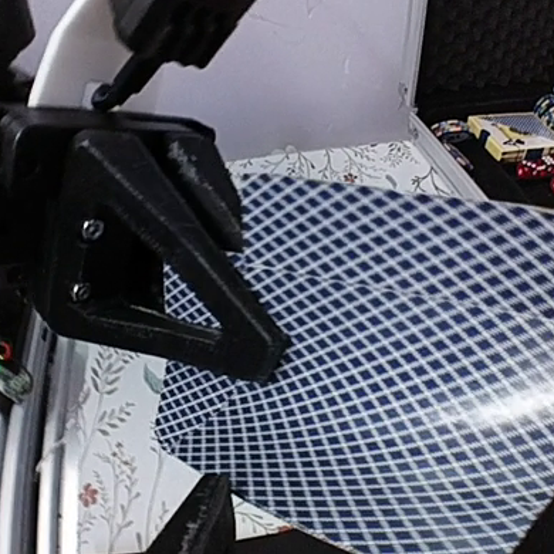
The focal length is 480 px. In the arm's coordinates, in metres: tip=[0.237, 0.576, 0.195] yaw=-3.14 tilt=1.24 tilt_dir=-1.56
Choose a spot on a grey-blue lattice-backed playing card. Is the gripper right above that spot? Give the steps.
Grey-blue lattice-backed playing card: pixel (411, 432)
Where the gripper would land: (317, 503)
Gap right in the picture ≈ 0.020 m
Gap up in the picture ≈ 0.010 m
Picture right, in the arm's axes = (cos(yaw), sin(yaw)) = (cos(-3.14), sin(-3.14)) = (-1.000, -0.002)
Picture up, in the arm's axes = (-sin(yaw), cos(yaw)) = (0.002, -1.000)
Move = gap right · picture right + gap up · picture up = 0.020 · (-1.000, -0.002) + 0.010 · (0.002, -1.000) = (-0.020, -0.010) m
Goal = tip + move = (0.237, 0.576) + (-0.020, -0.010) = (0.217, 0.566) m
Length of the move = √((-0.020)² + (-0.010)²) = 0.022 m
Lined up (within 0.02 m)? 0.022 ≥ 0.02, so no
